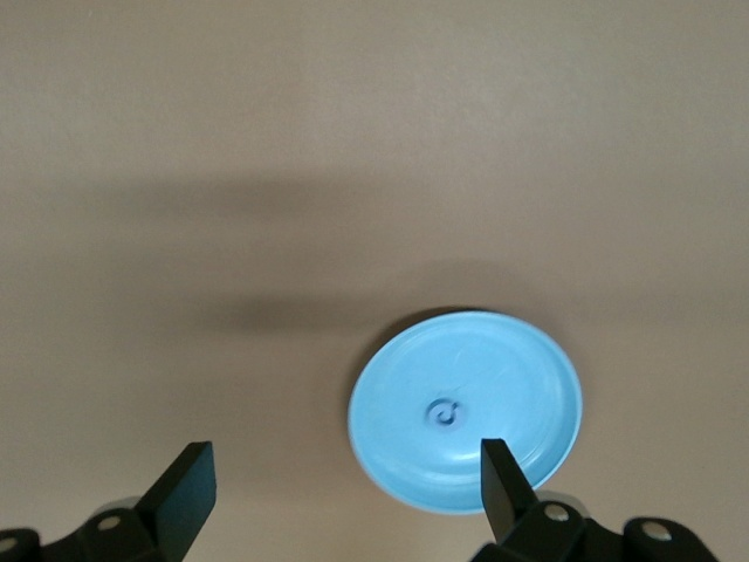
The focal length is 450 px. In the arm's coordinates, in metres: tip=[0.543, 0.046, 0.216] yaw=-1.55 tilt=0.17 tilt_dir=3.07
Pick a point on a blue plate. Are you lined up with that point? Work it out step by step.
Blue plate: at (466, 377)
Going straight down, the gripper lands at: (365, 281)
Error right in the image ≈ 0.087 m
Error up in the image ≈ -0.087 m
Image right, in the arm's axes = (cos(yaw), sin(yaw)) = (cos(-1.55), sin(-1.55)) = (0.021, -1.000)
Image up, in the arm's axes = (-sin(yaw), cos(yaw)) = (1.000, 0.021)
Move = error right × image right + error up × image up = 0.087 × (0.021, -1.000) + (-0.087) × (1.000, 0.021) = (-0.085, -0.089) m
Goal = tip + move = (0.543, 0.046) + (-0.085, -0.089) = (0.458, -0.043) m
Distance to move = √((-0.085)² + (-0.089)²) = 0.123 m
Lined up (within 0.02 m)? 0.123 ≥ 0.02, so no
